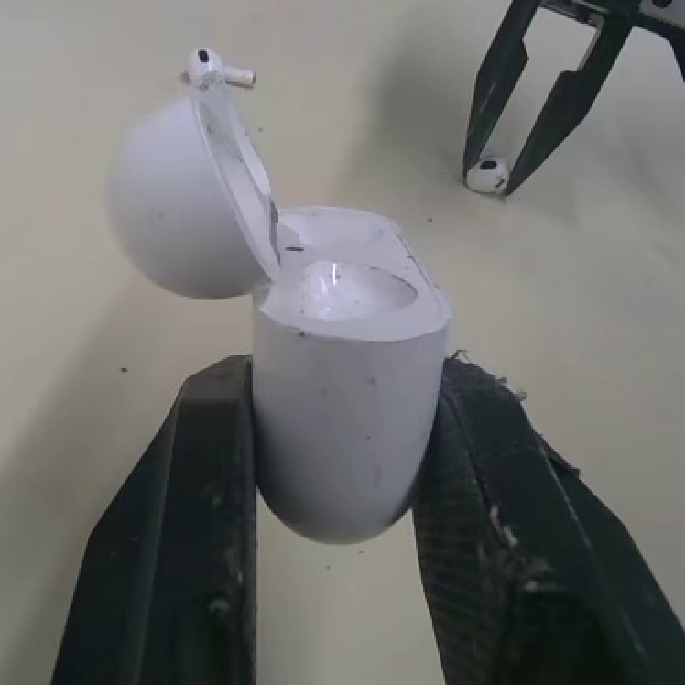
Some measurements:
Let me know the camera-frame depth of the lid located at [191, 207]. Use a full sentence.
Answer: The lid located at [191, 207] has a depth from the camera of 7.5 cm.
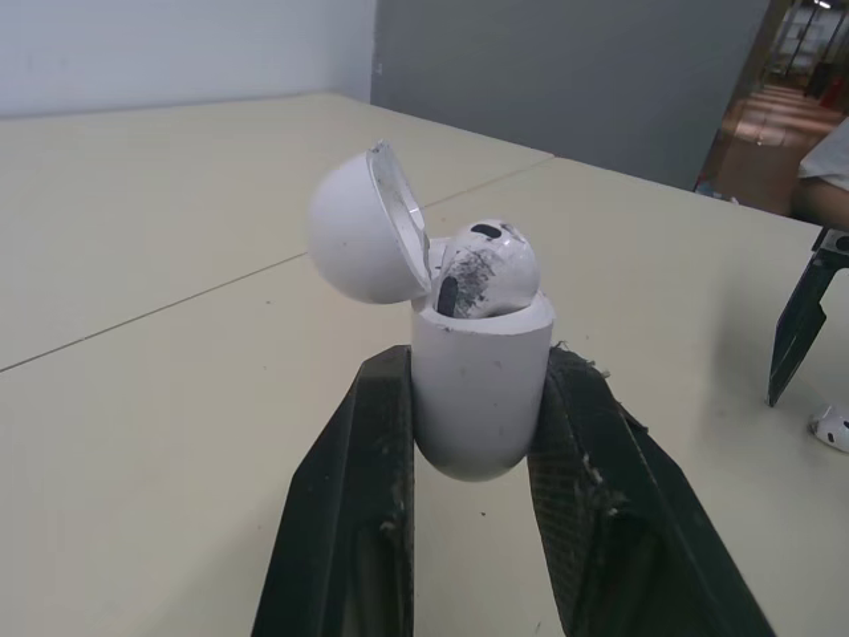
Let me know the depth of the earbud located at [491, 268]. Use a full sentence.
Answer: The earbud located at [491, 268] has a depth from the camera of 7.0 cm.
